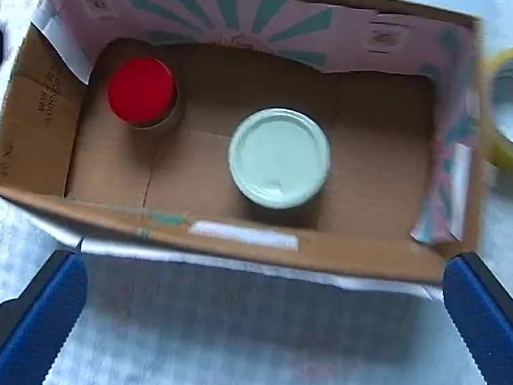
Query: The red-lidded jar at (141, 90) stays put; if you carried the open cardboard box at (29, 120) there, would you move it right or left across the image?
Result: Right
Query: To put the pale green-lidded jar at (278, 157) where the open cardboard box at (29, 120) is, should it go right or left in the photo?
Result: Left
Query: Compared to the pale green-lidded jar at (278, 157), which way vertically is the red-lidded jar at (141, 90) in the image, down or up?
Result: Up
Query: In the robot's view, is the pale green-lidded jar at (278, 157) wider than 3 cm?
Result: Yep
